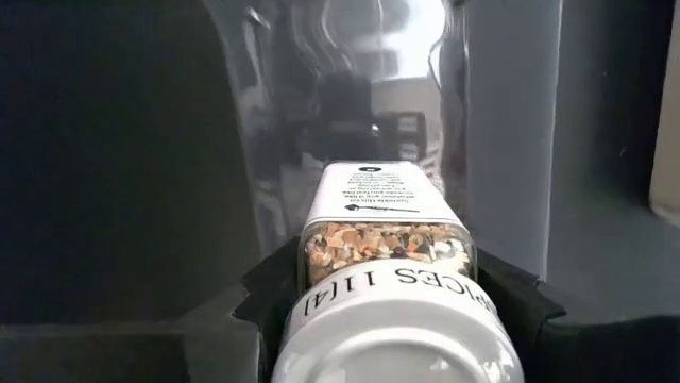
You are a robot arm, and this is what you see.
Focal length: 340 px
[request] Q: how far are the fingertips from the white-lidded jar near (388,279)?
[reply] approximately 4.5 cm
